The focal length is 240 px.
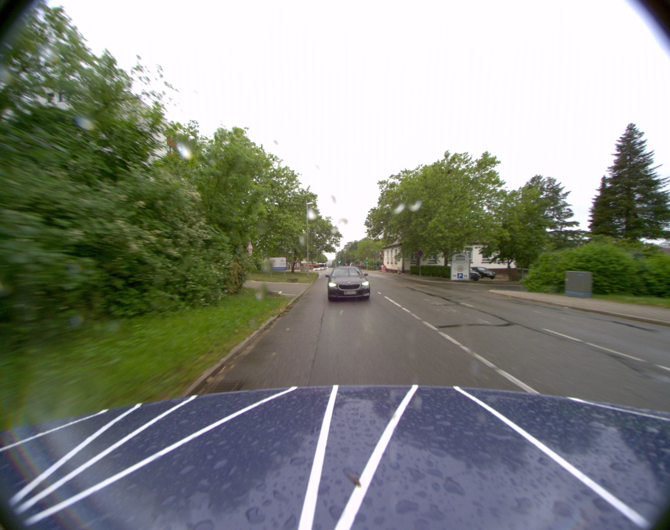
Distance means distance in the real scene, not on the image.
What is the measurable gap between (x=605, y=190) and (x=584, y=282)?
3188cm

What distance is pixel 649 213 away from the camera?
27.2 meters

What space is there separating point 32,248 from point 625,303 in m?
15.8

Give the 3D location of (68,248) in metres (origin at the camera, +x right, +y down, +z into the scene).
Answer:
(-4.30, -0.30, 3.78)

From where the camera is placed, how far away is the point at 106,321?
205 inches

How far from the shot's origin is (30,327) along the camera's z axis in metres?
3.60

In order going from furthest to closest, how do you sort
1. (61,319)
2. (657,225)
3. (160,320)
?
(657,225) > (160,320) > (61,319)

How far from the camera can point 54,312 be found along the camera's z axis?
3.88 metres

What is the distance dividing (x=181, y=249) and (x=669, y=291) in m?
19.3

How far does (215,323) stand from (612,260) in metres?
15.5

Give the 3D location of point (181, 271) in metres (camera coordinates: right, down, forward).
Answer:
(-4.43, 0.12, 6.74)

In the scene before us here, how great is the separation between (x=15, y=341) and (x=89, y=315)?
5.95ft

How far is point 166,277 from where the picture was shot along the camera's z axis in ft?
20.1

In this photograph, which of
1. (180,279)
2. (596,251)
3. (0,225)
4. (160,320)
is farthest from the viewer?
(596,251)

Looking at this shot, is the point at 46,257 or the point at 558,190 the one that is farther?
the point at 558,190

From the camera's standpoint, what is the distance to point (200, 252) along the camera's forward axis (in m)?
8.15

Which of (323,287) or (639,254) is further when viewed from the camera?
(639,254)

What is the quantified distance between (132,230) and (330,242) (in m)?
33.8

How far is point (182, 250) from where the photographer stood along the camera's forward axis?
707cm

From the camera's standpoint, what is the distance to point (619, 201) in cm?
2675

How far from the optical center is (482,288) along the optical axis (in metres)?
17.3

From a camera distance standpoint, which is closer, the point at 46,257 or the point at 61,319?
the point at 46,257

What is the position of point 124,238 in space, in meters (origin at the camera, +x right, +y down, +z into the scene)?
(-4.08, -0.56, 4.54)
